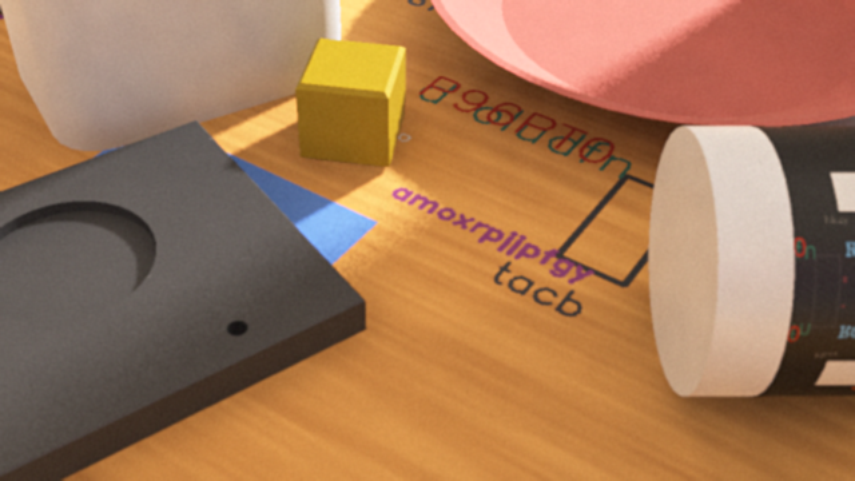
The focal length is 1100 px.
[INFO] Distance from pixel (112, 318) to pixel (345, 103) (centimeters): 8.9
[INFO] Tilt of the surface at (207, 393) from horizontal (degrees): 90
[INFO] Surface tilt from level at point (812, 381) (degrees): 75
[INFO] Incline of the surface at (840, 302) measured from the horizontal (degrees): 62
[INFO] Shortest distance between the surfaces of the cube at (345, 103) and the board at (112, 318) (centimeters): 2.1
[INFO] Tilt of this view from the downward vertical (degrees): 48
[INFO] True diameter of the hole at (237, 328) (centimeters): 0.5
